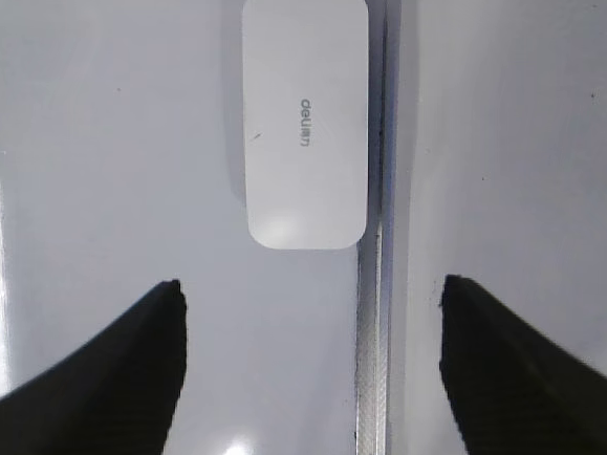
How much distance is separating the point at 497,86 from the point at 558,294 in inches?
4.93

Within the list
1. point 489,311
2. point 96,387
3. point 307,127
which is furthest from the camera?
point 307,127

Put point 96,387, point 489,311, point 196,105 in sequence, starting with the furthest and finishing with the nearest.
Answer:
point 196,105 > point 489,311 > point 96,387

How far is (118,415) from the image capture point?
0.275 feet

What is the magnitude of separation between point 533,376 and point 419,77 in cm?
22.8

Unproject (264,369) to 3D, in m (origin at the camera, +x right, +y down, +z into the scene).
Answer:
(-0.022, 0.083, 0.306)

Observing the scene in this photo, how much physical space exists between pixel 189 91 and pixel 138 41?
0.121 ft

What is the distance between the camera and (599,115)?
0.280 metres

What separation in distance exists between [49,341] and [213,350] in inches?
3.67

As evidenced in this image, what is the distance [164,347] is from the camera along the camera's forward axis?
105 millimetres

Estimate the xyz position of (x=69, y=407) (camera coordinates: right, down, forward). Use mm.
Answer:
(-32, 25, 73)

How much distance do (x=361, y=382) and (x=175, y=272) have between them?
125 mm

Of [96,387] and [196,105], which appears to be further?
[196,105]

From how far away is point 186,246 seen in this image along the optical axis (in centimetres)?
29.3

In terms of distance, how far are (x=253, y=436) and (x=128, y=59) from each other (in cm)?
22.6

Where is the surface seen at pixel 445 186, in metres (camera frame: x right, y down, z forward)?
(0.081, -0.024, 0.290)

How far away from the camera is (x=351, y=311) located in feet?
0.976

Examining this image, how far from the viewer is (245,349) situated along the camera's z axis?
0.996 feet

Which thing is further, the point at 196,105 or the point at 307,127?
the point at 196,105

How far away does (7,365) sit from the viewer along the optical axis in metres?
0.308

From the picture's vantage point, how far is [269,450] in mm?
315

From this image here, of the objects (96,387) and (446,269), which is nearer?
(96,387)

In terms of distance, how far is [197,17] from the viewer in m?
0.271
